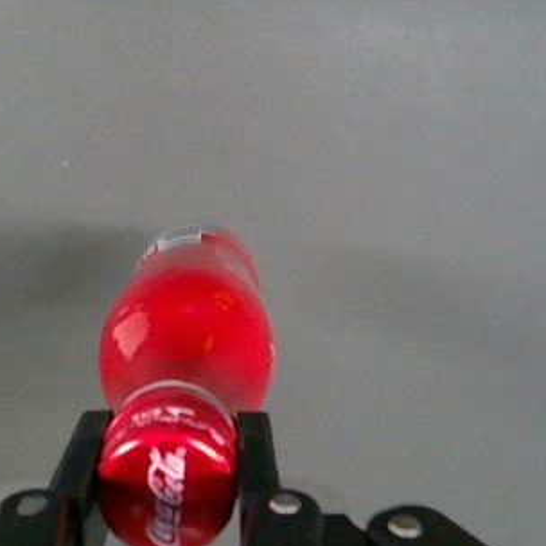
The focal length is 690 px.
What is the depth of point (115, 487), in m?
0.126
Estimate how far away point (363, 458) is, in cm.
50.3
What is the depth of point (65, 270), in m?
0.470
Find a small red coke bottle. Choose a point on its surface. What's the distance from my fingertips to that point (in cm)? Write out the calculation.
Where the fingertips would meet: pixel (166, 450), depth ~ 15.5 cm
Small red coke bottle: pixel (187, 338), depth ~ 17.8 cm
Ahead = object depth - fingertip depth = 17.8 - 15.5 = 2.3 cm
Right of the fingertips ~ 0.4 cm
Down from the fingertips ~ -2.1 cm
Total distance = sqrt(ahead**2 + right**2 + down**2) = sqrt(2.3**2 + 0.4**2 + (-2.1)**2) = 3.1 cm
